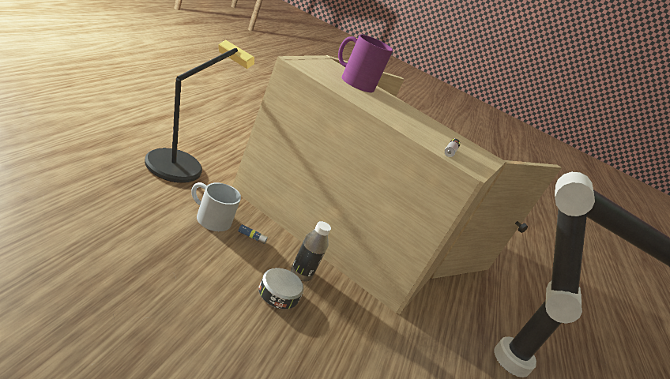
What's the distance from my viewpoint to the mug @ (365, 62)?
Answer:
Roughly 1061 mm.
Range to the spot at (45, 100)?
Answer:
Roughly 1217 mm from the viewpoint.
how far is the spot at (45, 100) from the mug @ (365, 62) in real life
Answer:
Approximately 814 mm.
